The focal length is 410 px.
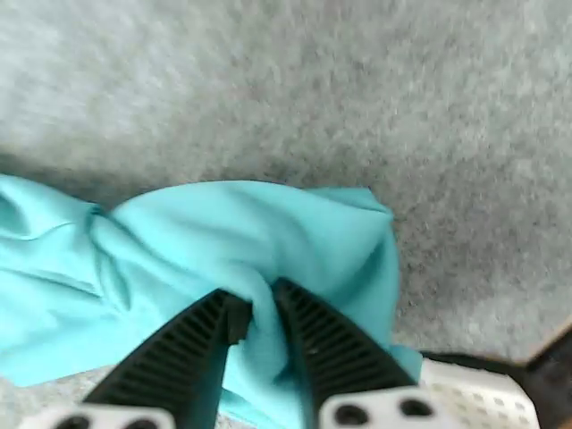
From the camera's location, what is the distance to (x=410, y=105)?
0.20 metres

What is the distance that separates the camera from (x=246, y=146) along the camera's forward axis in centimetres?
21.3

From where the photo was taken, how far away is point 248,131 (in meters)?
0.21

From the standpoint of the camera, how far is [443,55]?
0.624ft

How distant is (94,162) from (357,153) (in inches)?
5.65

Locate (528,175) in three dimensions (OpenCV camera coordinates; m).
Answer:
(0.122, -0.017, 0.199)

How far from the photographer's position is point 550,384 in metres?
0.22

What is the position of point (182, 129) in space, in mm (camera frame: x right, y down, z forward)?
(-50, -43, 215)

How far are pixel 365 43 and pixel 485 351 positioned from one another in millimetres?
175

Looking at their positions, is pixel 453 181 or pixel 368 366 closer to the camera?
pixel 368 366

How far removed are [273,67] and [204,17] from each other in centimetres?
4.1

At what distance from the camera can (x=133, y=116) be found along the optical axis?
0.22 m

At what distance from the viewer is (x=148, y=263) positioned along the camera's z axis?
15.2 cm

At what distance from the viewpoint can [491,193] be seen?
0.20m

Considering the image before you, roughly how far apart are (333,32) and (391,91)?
39 mm

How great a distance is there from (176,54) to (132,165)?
0.210 feet

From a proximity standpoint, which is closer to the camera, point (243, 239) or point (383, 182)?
point (243, 239)

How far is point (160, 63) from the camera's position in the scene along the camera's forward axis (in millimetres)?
208

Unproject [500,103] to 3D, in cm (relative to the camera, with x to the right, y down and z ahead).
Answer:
(10.5, -5.1, 19.2)

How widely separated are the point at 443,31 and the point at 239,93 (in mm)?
99

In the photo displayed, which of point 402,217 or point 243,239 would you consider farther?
point 402,217

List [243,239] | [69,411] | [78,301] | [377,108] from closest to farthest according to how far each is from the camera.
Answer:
[69,411] → [243,239] → [78,301] → [377,108]

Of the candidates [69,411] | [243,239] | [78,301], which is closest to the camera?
[69,411]
